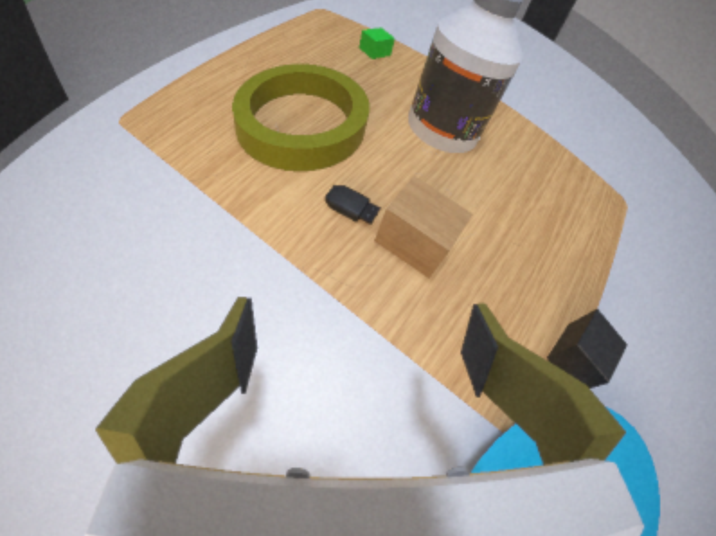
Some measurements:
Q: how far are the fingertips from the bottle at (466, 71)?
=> 0.187 metres.
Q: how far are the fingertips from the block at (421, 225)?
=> 0.090 metres.
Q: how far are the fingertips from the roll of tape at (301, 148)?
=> 0.147 metres.
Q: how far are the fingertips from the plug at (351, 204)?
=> 0.121 metres.
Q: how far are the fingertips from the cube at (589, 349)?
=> 0.151 metres.
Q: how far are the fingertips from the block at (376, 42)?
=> 0.297 metres.
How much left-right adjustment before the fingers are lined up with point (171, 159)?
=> Left 0.134 metres.
